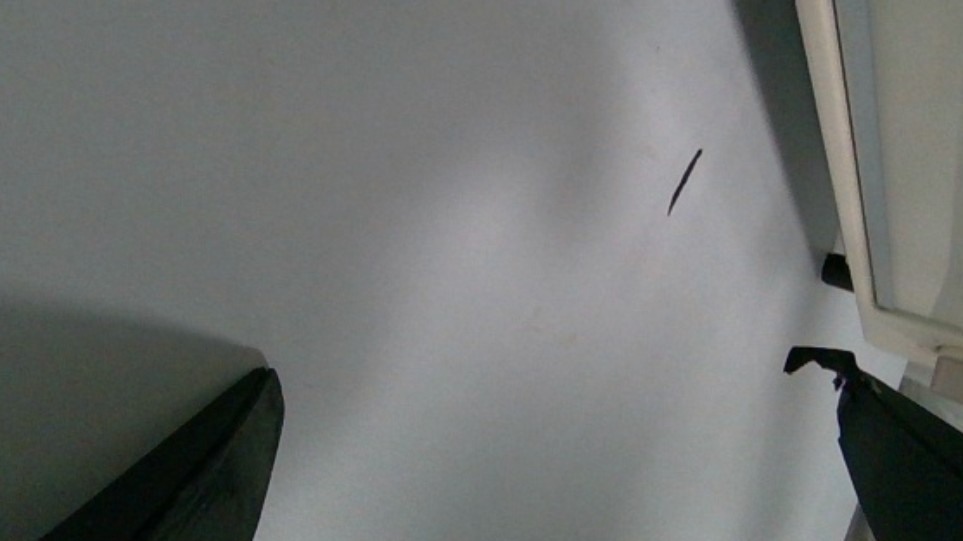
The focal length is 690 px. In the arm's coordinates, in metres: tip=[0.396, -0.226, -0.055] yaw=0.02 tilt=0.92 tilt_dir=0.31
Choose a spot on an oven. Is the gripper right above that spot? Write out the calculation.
Oven: at (932, 64)
Where the gripper would land: (401, 320)
Error right in the image ~ 0.108 m
Error up in the image ~ 0.043 m
Image right, in the arm's axes = (cos(yaw), sin(yaw)) = (cos(0.02), sin(0.02)) = (1.000, 0.020)
Image up, in the arm's axes = (-sin(yaw), cos(yaw)) = (-0.020, 1.000)
Move = error right * image right + error up * image up = 0.108 * (1.000, 0.020) + 0.043 * (-0.020, 1.000) = (0.107, 0.045) m
Target = tip + move = (0.396, -0.226) + (0.107, 0.045) = (0.503, -0.181) m
Length of the move = sqrt(0.107**2 + 0.045**2) = 0.116 m
Lined up (within 0.02 m)? 0.116 >= 0.02, so no
